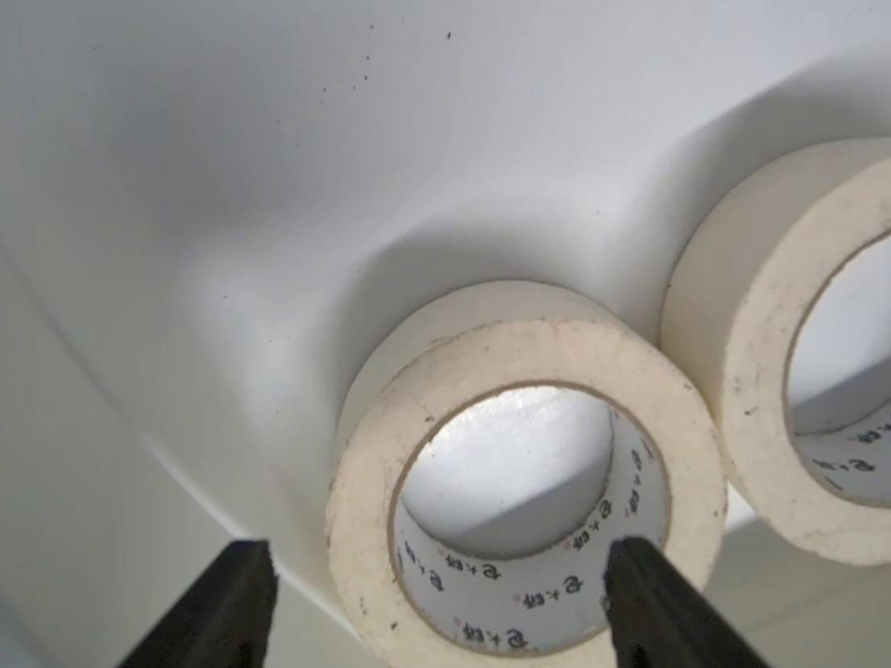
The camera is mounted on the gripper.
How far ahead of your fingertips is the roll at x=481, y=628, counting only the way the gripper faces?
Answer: Roughly 3.9 centimeters.
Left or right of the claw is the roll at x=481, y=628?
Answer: Right.
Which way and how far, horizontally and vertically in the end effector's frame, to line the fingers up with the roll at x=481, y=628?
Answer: Right 1.3 centimeters and down 7.9 centimeters.
